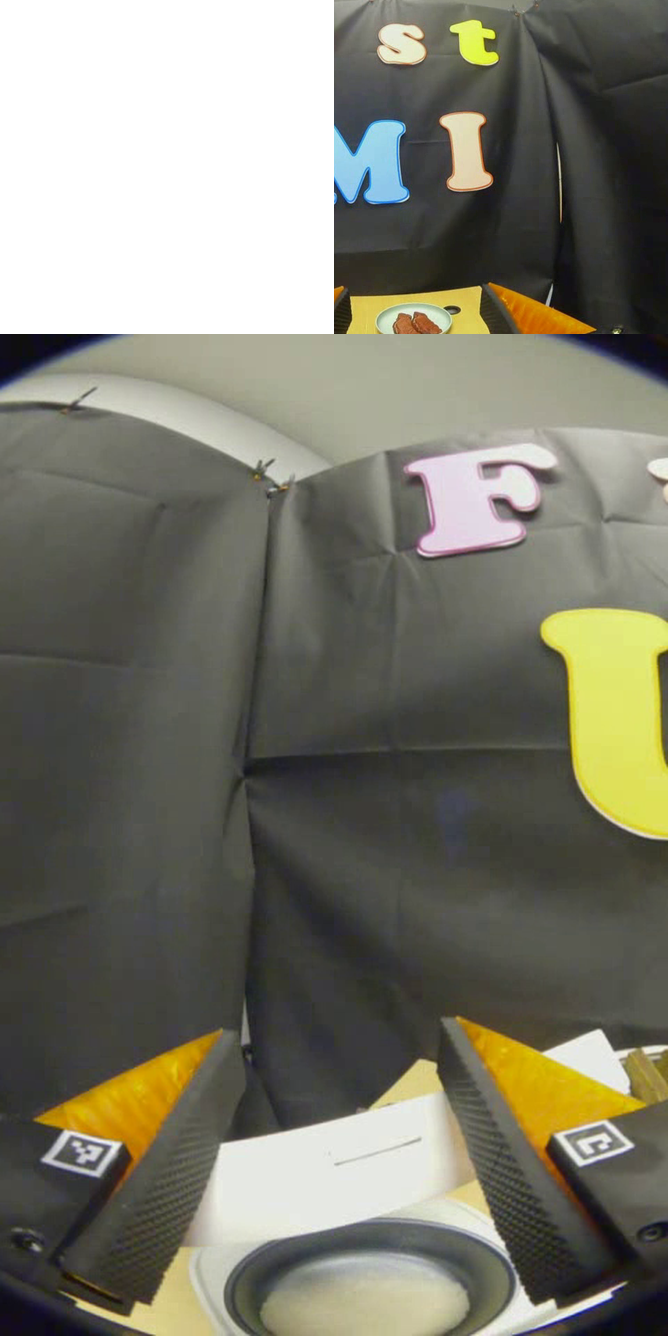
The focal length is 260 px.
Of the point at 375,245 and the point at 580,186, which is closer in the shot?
the point at 375,245

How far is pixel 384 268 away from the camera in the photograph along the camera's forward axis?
700 millimetres

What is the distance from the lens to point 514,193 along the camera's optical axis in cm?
91.1

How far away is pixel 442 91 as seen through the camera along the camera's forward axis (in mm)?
872

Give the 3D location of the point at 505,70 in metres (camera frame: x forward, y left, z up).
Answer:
(1.005, -0.044, 0.452)

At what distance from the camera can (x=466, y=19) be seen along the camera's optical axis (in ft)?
3.225

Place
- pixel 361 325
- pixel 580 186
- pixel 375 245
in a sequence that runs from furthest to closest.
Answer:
pixel 580 186, pixel 375 245, pixel 361 325

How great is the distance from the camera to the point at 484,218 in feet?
2.865

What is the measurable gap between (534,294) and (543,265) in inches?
5.44

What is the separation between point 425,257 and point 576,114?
79.2cm

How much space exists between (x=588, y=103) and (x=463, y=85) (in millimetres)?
472

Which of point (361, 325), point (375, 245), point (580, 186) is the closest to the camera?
point (361, 325)

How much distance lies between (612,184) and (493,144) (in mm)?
450

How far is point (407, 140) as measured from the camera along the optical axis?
79.2 cm

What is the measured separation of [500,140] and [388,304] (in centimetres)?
73.8

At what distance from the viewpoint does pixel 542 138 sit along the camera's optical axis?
99.0 centimetres

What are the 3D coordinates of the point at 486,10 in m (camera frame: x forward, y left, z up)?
(1.044, -0.009, 0.863)

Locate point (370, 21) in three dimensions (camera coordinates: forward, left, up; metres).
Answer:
(0.791, 0.461, 0.698)

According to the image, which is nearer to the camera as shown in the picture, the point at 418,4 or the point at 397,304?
the point at 397,304

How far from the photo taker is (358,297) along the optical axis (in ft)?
2.072

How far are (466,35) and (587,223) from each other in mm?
947

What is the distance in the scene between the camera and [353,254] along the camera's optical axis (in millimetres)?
664
